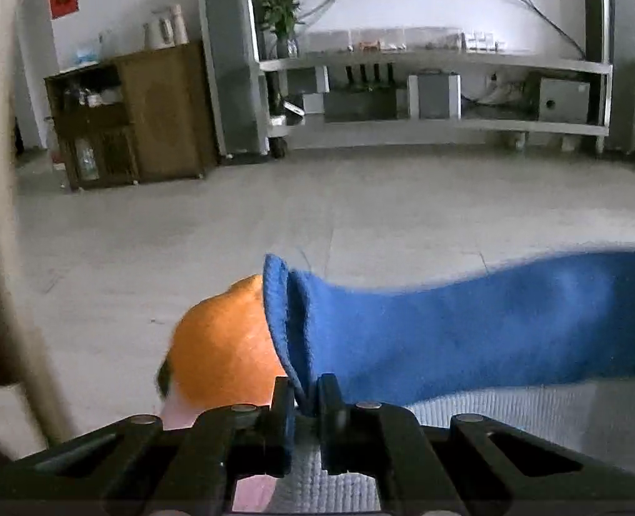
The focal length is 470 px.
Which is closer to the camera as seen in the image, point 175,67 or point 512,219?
point 512,219

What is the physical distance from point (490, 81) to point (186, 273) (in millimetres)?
1642

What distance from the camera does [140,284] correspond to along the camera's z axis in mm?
1311

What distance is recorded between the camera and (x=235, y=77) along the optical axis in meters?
1.944

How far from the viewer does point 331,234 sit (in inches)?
57.93

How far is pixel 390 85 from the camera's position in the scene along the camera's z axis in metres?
1.984

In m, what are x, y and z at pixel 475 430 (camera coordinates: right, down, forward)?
(0.032, 0.035, 0.086)

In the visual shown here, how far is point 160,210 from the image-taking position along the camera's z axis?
5.874 feet

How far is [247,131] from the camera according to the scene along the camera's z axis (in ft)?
6.811

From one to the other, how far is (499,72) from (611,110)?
1.903 ft

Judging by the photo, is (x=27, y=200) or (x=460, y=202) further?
(x=27, y=200)

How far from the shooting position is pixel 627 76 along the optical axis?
5.627ft

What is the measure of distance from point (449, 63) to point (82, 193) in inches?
73.52

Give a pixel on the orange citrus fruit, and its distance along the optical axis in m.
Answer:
(218, 355), 0.328 m

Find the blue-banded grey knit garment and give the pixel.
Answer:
[555, 323]

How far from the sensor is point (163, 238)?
1563mm

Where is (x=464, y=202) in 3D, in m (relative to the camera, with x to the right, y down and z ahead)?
(0.532, -0.204, 1.624)

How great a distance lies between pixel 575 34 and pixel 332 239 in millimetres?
1646

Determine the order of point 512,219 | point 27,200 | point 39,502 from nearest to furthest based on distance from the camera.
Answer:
point 39,502
point 512,219
point 27,200
